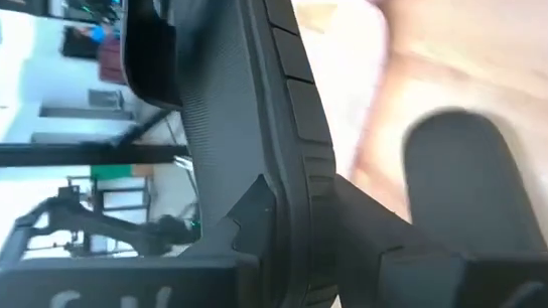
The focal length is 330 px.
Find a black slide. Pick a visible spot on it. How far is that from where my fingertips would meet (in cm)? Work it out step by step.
Where the fingertips would meet: pixel (301, 185), depth: about 10.9 cm
Black slide: pixel (470, 207), depth: about 25.5 cm
Forward = object depth - fingertip depth = 25.5 - 10.9 = 14.6 cm
Right of the fingertips: about 14.8 cm
Down from the fingertips: about 4.3 cm
Straight-line distance = sqrt(forward^2 + right^2 + down^2) = sqrt(14.6^2 + 14.8^2 + 4.3^2) = 21.2 cm
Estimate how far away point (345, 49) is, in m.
0.370
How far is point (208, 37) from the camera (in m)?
0.157
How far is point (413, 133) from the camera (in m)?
0.308
